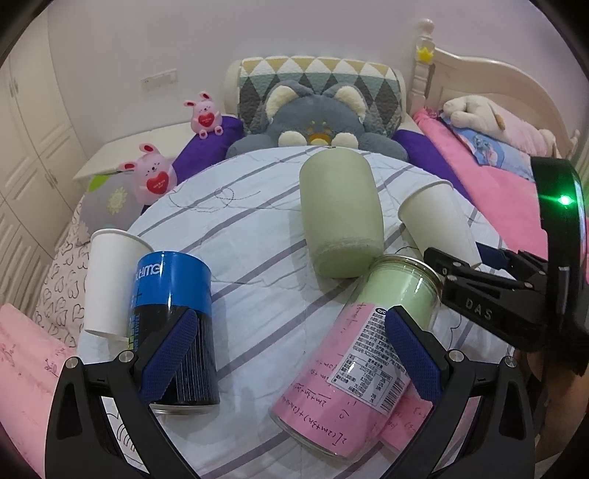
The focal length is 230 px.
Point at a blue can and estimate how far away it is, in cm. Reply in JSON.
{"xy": [170, 280], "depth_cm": 13.6}
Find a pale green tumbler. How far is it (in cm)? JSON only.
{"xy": [340, 203], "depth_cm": 17.4}
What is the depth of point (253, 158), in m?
0.32
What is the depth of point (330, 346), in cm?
11.9
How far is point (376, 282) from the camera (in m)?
0.14
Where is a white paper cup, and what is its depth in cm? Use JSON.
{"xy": [432, 215], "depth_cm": 17.6}
